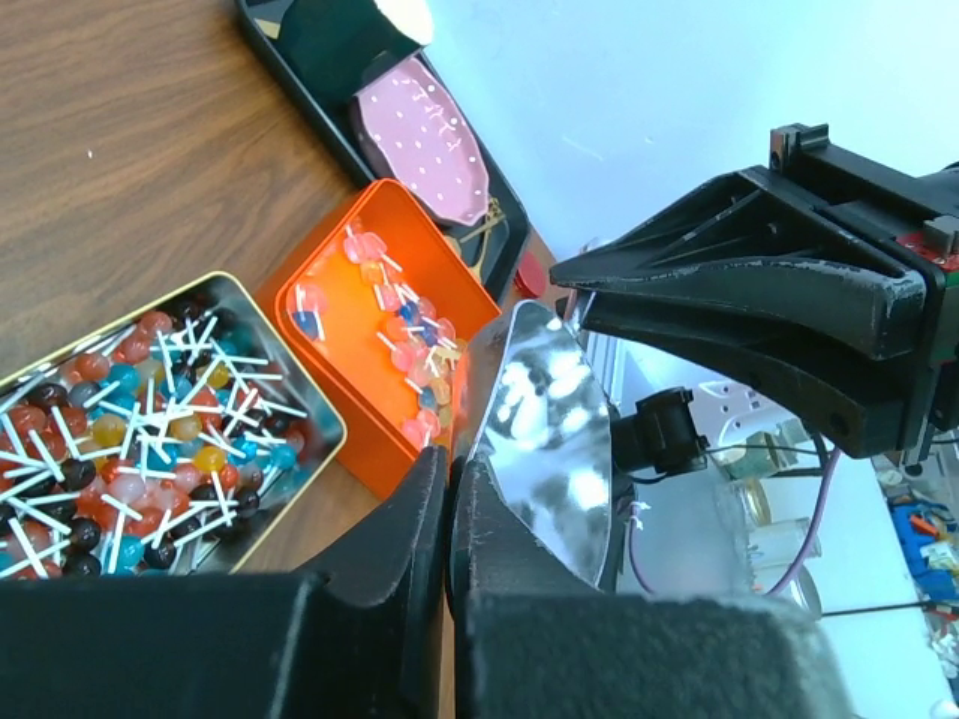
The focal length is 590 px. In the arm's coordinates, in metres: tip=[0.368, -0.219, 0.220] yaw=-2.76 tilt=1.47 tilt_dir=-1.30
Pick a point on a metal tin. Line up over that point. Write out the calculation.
Metal tin: pixel (221, 291)
Where the gripper would land: (115, 582)
Offset right in the picture ~ -0.009 m (measured parallel to the ground, though from here the point appears right of the landing spot)
Offset up in the picture ~ 0.141 m
Picture right, in the arm's axes = (cos(yaw), sin(yaw)) = (cos(-2.76), sin(-2.76)) = (-0.928, -0.372)
Picture up, in the arm's axes = (-sin(yaw), cos(yaw)) = (0.372, -0.928)
Move = offset right * picture right + offset up * picture up = -0.009 * (-0.928, -0.372) + 0.141 * (0.372, -0.928) = (0.061, -0.128) m
Target = tip + move = (0.368, -0.219) + (0.061, -0.128) = (0.429, -0.347) m
Length of the move = sqrt(0.061**2 + (-0.128)**2) = 0.142 m
Lined up already (within 0.02 m)? 0.142 >= 0.02, so no
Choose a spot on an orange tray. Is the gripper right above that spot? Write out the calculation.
Orange tray: pixel (357, 396)
Where the gripper would land: (115, 582)
Offset right in the picture ~ 0.078 m
Offset up in the picture ~ 0.111 m
Picture right, in the arm's axes = (cos(yaw), sin(yaw)) = (cos(-2.76), sin(-2.76)) = (-0.928, -0.372)
Picture up, in the arm's axes = (-sin(yaw), cos(yaw)) = (0.372, -0.928)
Move = offset right * picture right + offset up * picture up = 0.078 * (-0.928, -0.372) + 0.111 * (0.372, -0.928) = (-0.031, -0.132) m
Target = tip + move = (0.368, -0.219) + (-0.031, -0.132) = (0.337, -0.351) m
Length of the move = sqrt((-0.031)**2 + (-0.132)**2) = 0.136 m
Lined up (within 0.02 m)? 0.136 >= 0.02, so no
